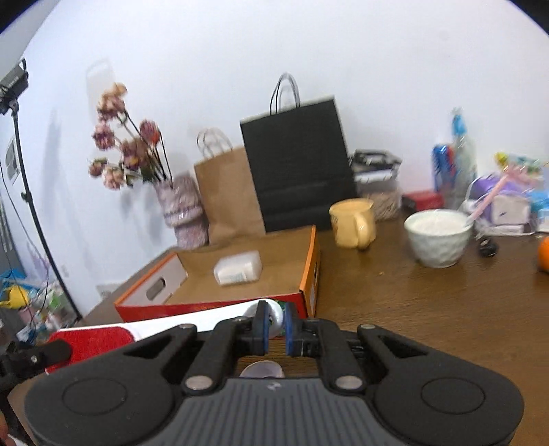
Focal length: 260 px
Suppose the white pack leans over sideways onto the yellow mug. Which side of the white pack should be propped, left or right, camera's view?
right
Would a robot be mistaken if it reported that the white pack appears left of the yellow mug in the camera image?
no
